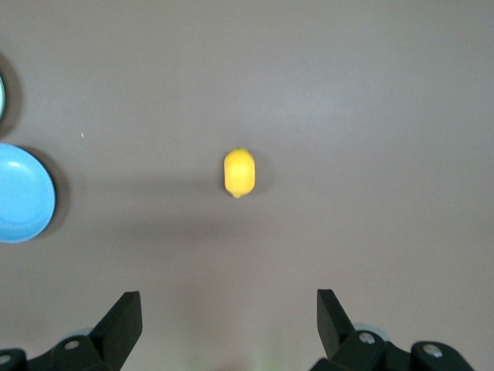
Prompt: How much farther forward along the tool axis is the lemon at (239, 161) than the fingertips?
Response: 38.9 centimeters

